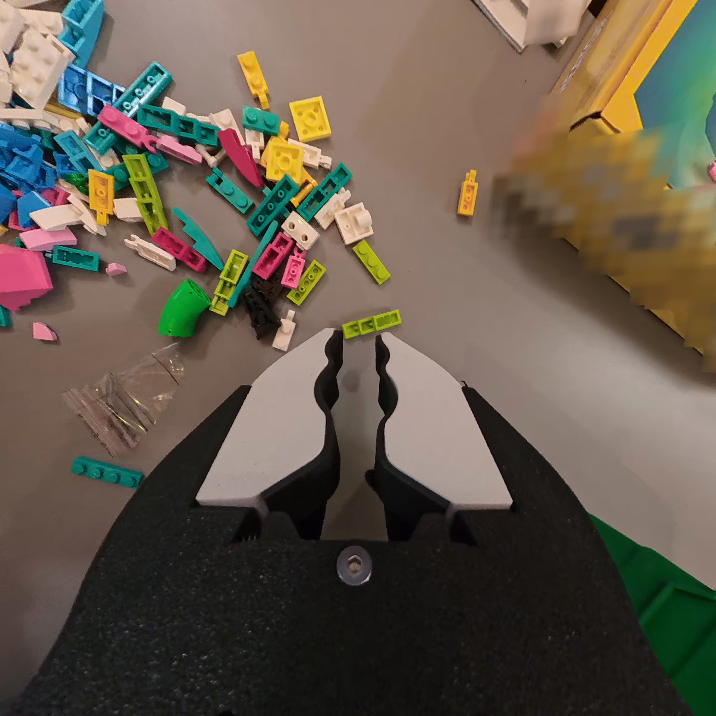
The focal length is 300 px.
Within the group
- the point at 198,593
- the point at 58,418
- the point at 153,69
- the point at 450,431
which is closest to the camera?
the point at 198,593

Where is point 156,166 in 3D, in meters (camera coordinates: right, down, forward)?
(-0.091, -0.087, 0.136)

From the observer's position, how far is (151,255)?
14.4 cm

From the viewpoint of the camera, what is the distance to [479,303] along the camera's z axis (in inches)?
7.05

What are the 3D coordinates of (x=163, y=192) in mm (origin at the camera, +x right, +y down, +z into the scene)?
(-93, -79, 144)

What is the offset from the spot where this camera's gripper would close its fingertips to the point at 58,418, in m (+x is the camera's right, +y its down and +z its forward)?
(-0.153, 0.041, 0.010)

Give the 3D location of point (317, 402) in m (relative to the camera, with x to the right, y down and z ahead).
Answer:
(-0.012, 0.013, 0.087)

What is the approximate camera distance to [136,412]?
15.8cm

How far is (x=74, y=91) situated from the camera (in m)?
0.125

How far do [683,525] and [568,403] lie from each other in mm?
158

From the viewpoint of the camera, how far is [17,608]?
0.165 metres

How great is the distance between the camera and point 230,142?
13.4 centimetres

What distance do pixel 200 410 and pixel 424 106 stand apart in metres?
0.199

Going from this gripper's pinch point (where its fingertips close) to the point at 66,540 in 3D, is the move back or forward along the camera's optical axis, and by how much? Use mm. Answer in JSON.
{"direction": "forward", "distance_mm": 21}

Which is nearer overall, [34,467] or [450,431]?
[450,431]

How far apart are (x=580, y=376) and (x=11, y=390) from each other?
0.322 metres

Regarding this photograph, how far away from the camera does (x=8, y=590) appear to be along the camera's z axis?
0.163m

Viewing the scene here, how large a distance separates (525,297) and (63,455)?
10.69 inches

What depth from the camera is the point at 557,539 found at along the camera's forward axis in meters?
0.057

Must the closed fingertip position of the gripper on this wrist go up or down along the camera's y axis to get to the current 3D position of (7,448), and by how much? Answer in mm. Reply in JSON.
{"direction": "down", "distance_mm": 55}

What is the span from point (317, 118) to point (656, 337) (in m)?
0.250

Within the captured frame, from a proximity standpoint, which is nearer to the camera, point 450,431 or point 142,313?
point 450,431

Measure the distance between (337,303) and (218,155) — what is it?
8.8cm

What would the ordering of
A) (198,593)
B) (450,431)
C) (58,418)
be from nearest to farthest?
(198,593), (450,431), (58,418)

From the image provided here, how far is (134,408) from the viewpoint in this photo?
158 millimetres

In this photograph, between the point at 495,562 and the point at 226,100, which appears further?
the point at 226,100

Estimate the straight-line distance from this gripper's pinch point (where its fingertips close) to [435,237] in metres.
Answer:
0.076
